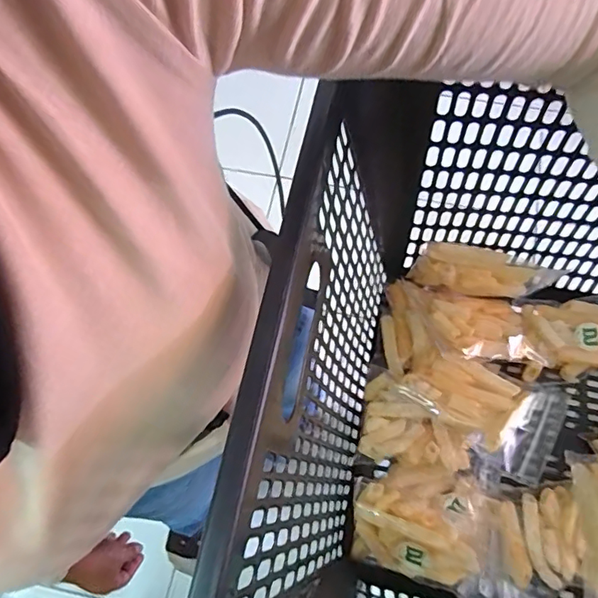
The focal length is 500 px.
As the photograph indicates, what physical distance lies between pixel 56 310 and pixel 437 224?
1.205 feet

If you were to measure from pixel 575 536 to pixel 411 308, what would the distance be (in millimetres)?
253

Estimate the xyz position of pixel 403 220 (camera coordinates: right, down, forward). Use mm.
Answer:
(104, -78, 485)

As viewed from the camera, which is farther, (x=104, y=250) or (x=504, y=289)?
(x=504, y=289)

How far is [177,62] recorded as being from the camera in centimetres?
17.0

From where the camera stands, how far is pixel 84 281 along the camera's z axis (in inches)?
8.12

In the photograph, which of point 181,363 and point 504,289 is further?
point 504,289

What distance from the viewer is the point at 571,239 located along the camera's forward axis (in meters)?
0.468

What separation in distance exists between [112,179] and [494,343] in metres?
0.405

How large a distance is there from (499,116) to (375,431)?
0.296 meters

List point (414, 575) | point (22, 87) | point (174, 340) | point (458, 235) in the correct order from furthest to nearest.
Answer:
point (458, 235) → point (414, 575) → point (174, 340) → point (22, 87)

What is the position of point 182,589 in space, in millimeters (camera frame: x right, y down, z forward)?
(-270, 683, 1244)

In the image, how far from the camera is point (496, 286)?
49.8 cm

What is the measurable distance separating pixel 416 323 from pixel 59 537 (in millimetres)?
359

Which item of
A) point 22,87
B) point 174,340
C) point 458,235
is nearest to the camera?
point 22,87

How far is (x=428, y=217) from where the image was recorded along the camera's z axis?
1.552 ft

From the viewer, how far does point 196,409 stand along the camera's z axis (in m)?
0.287

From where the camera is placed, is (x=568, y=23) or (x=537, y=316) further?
(x=537, y=316)

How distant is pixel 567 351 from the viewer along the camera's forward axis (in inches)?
19.55

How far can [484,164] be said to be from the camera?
0.402 meters

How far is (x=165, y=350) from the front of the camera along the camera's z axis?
0.818 feet

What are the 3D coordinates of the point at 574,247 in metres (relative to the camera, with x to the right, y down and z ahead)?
(0.276, -0.052, 0.478)

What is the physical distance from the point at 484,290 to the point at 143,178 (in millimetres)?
398
